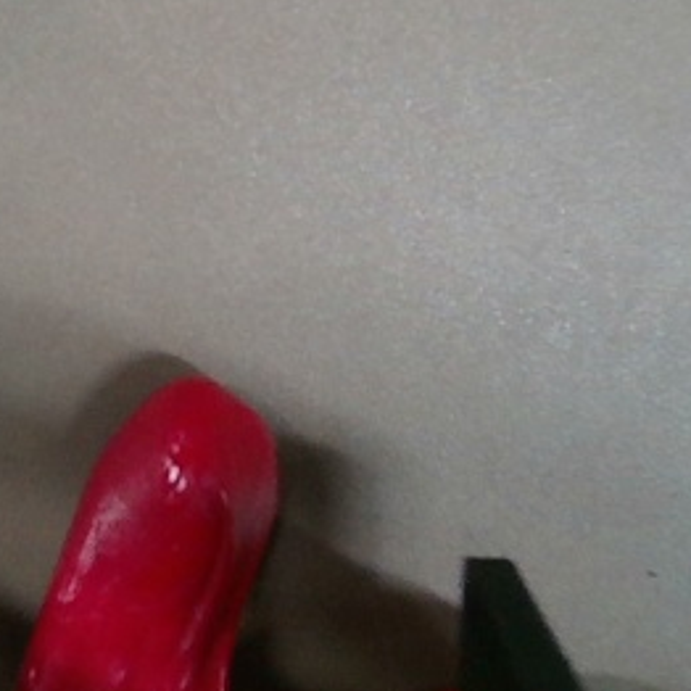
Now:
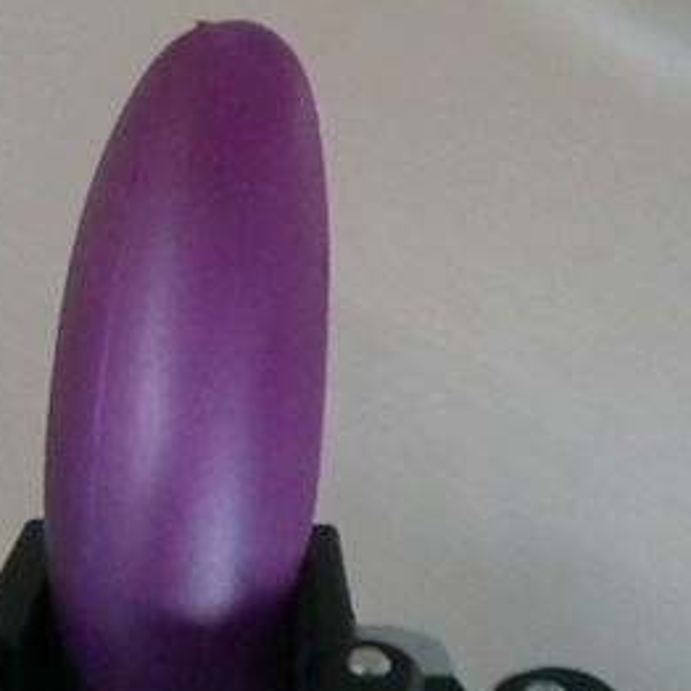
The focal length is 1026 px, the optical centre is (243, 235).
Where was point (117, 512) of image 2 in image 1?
moved
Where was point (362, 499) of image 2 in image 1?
[646, 182]
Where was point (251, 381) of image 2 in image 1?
moved
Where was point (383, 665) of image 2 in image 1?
on the gripper
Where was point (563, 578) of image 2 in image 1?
out of view
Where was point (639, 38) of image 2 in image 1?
out of view
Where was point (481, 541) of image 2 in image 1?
out of view
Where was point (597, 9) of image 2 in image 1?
out of view
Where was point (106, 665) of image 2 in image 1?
moved
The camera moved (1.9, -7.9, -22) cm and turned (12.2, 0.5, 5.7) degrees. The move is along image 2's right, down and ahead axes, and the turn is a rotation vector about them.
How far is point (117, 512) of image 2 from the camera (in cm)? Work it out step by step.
Match in image 1: it moved, so can't triangulate
Depth ≈ 12.2 cm
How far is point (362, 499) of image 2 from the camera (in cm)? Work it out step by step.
Match in image 1: (646, 182)
Lens distortion: small
With the camera's turn undone = (646, 182) rotated by (-12.2, -0.5, -5.7) degrees = (642, 362)
Shift in x = 642 - 362 = 280 px
Pixels from centre = 642 - 243 = 399 px
Depth = (focal length · move right - pixels from centre · move ahead) / shift = (1026 · 1.9 - 399 · (-22)) / 280 = (1949.4 - (-8778)) / 280 = 10727.4 / 280 = 38.3 cm
